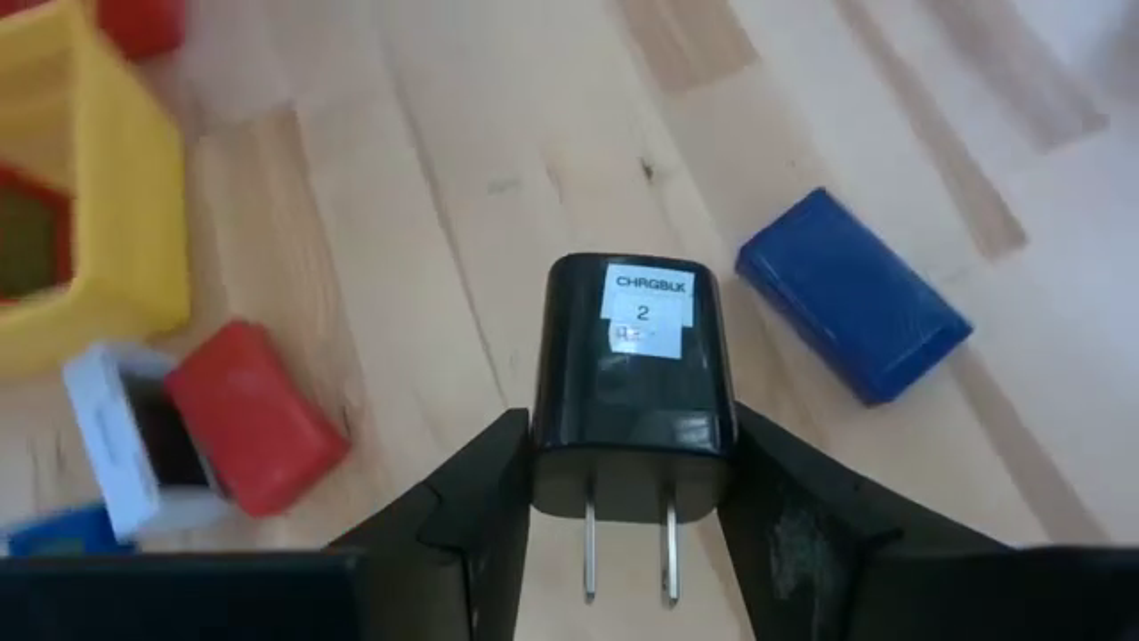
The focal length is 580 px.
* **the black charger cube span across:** 3.1 cm
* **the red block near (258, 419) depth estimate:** 18.7 cm
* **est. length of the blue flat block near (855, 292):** 6.1 cm
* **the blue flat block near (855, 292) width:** 3.7 cm
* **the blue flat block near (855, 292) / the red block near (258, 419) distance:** 19.1 cm
